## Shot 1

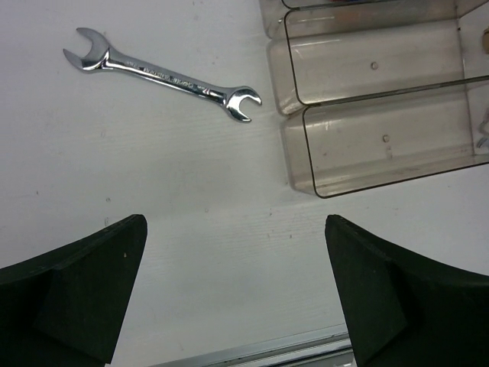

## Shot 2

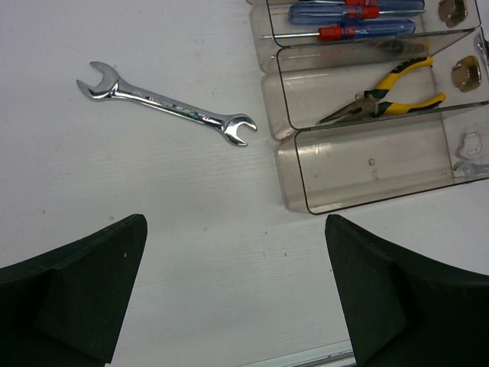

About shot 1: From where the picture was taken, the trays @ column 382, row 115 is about 12 inches away.
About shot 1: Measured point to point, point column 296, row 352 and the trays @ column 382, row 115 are 11 inches apart.
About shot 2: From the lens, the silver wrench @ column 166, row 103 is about 12 inches away.
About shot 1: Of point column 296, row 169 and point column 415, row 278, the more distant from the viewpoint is point column 296, row 169.
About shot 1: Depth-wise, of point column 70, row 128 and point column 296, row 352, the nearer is point column 70, row 128.
